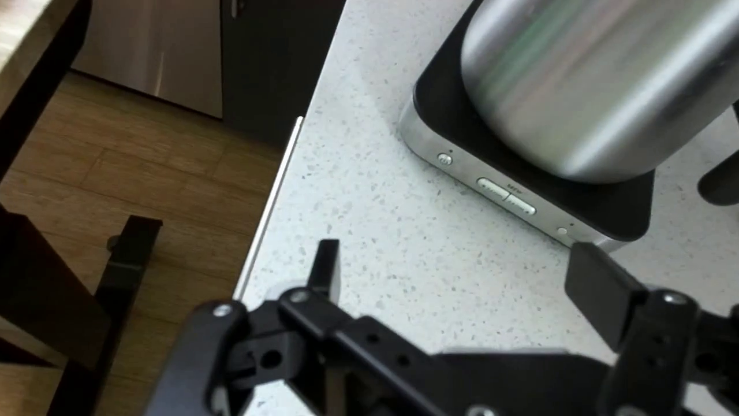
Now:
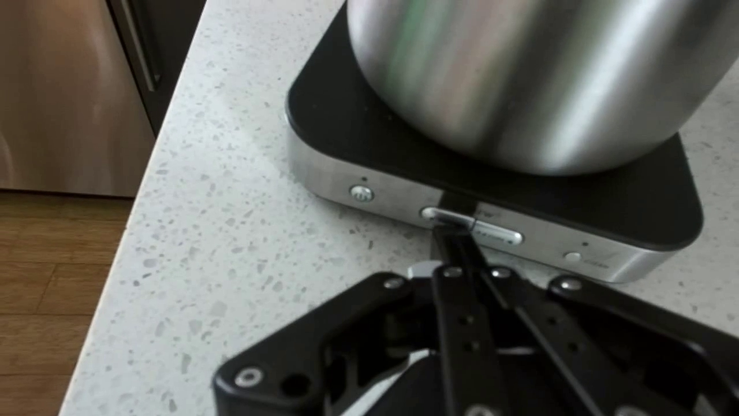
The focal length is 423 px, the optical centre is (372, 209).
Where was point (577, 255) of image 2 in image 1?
[565, 230]
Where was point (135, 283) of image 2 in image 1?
[302, 177]
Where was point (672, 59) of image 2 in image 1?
[651, 130]
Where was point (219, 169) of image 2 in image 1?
[353, 119]
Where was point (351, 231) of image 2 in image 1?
[428, 181]
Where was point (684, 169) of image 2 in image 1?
[648, 197]
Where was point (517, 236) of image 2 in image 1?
[532, 209]
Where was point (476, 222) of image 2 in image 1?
[510, 195]
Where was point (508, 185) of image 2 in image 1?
[536, 177]
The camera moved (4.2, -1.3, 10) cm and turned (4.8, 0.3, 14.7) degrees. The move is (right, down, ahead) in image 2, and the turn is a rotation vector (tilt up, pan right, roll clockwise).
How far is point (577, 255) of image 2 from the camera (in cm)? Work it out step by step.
In image 1: (565, 230)
Lens distortion: small
Without the rotation = (565, 230) rotated by (-4.8, -0.3, -14.7) degrees = (566, 216)
Parallax in y = 216 - 255 = -39 px
Pixels from centre = 216 - 209 = 7 px
Depth = (focal length × move down - pixels from centre × move ahead) / parallax = (423 × (-1.3) - 7 × 10) / (-39) = (-549.9 - 70) / (-39) = -619.9 / (-39) = 15.9 cm
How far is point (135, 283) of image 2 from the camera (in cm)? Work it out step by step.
In image 1: (302, 177)
Lens distortion: small
Without the rotation = (302, 177) rotated by (-4.8, -0.3, -14.7) degrees = (299, 231)
Parallax in x = 299 - 135 = 164 px
Pixels from centre = 299 - 372 = -73 px
Depth = (focal length × move right - pixels from centre × move ahead) / parallax = (423 × 4.2 - (-73) × 10) / 164 = (1776.6 - (-730)) / 164 = 2506.6 / 164 = 15.3 cm
